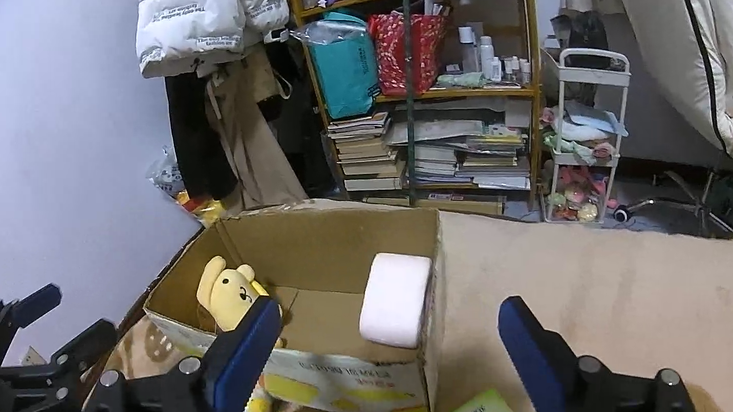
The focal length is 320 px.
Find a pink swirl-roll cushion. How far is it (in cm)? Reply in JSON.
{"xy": [396, 308], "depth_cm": 25.2}
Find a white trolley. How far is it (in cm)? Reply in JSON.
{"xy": [586, 142], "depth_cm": 70.3}
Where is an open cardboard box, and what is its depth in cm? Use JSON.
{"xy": [340, 374], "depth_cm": 17.0}
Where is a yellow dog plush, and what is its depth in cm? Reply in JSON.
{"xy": [230, 293], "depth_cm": 27.3}
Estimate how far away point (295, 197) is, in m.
1.122
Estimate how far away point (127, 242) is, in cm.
86.1
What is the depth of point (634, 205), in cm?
85.6
